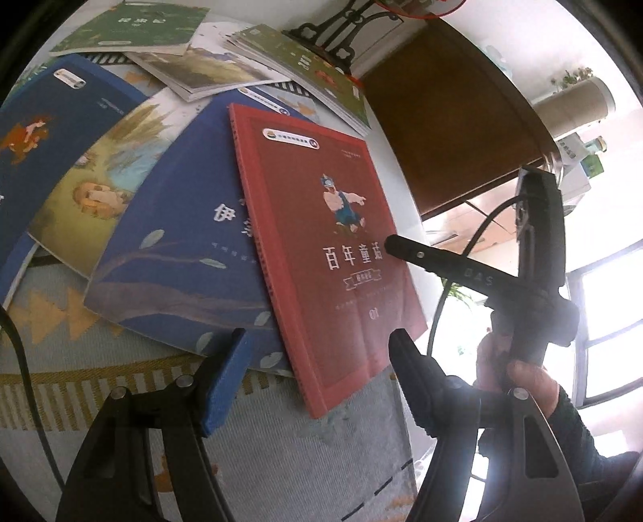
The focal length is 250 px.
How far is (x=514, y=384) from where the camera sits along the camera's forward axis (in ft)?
0.427

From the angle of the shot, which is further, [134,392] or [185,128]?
[185,128]

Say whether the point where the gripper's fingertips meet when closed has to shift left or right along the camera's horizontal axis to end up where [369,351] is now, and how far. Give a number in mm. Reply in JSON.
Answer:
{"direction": "right", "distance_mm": 36}

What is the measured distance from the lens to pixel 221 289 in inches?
4.73

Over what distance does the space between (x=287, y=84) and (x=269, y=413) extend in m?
0.318

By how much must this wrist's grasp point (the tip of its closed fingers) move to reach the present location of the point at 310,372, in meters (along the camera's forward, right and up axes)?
(0.003, -0.005, -0.026)

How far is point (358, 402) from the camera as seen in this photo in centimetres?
16.4

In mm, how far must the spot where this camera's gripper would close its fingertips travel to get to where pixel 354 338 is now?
42

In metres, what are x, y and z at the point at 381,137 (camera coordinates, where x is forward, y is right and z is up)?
(0.339, 0.098, 0.202)

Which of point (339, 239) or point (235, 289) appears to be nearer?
point (235, 289)

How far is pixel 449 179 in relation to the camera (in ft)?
1.052

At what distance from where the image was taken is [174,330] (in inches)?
3.88

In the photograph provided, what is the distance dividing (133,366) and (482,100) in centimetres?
47.7

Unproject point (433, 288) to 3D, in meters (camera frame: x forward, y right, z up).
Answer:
(0.283, 0.142, -0.027)

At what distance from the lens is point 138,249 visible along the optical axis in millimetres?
95

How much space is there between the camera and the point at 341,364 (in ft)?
0.491

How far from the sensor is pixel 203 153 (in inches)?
5.24

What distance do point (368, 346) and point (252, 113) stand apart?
0.196m

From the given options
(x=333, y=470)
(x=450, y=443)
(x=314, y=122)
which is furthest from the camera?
(x=314, y=122)

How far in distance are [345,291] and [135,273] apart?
130mm

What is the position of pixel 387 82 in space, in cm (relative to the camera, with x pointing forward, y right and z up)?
(38.1, 13.8, 37.3)

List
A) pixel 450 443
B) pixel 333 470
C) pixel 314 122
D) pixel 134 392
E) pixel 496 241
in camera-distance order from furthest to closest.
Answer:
1. pixel 496 241
2. pixel 314 122
3. pixel 333 470
4. pixel 134 392
5. pixel 450 443

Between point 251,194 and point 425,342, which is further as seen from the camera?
point 425,342

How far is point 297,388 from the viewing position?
139 mm

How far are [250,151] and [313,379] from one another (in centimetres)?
15.0

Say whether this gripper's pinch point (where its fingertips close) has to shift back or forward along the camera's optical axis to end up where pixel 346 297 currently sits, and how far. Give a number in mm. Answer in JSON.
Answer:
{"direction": "forward", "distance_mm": 37}

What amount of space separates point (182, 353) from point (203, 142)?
129 millimetres
